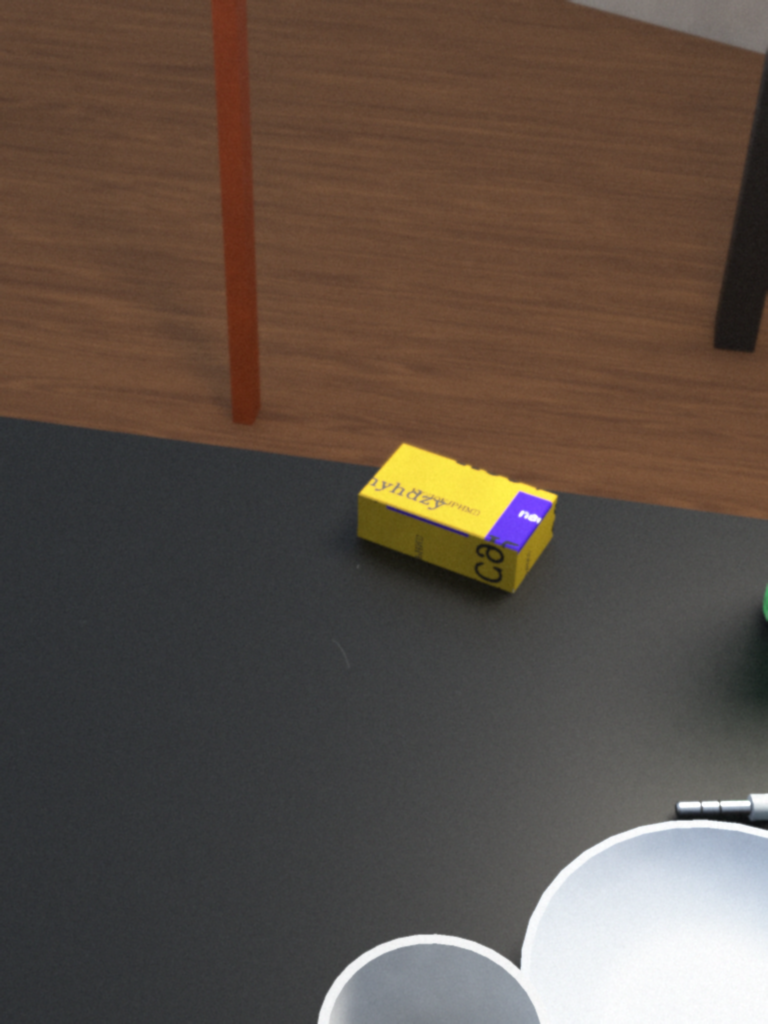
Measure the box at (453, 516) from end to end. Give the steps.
True size ≈ 8.9 cm
Endpoints: (366, 486), (544, 547)
Size in pixels = √((544 − 366)² + (547 − 486)²) = 188 px
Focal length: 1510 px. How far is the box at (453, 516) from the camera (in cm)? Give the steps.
Depth = focal length × true size ÷ size in pixels = 1510 × 8.9 ÷ 188 = 71.5 cm
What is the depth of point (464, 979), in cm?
46.3
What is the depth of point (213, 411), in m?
2.38
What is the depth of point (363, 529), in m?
0.73
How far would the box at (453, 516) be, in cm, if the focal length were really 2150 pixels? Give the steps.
Depth = focal length × true size ÷ size in pixels = 2150 × 8.9 ÷ 188 = 101.8 cm
